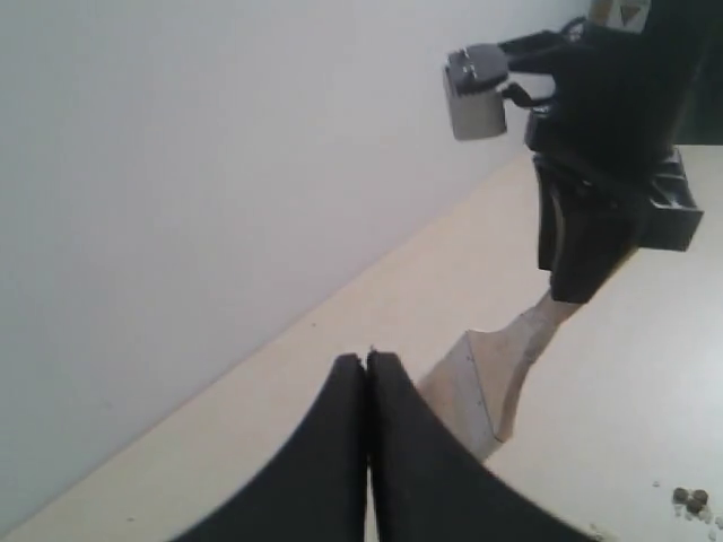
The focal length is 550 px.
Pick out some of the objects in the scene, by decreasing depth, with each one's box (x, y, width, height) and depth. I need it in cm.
small dark brown object: [672, 488, 17, 16]; 33.5 cm
small dark brown object: [686, 498, 18, 17]; 32.6 cm

